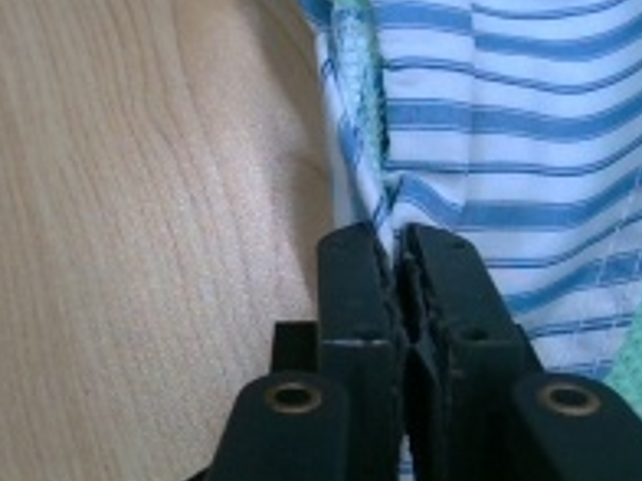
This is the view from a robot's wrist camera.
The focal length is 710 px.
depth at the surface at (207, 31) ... 5.5 inches
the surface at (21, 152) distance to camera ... 4.9 inches
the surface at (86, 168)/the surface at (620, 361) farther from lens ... The surface at (86, 168)
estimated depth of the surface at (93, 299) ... 4.6 inches
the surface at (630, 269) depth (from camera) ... 4.0 inches
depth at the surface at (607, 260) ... 4.1 inches
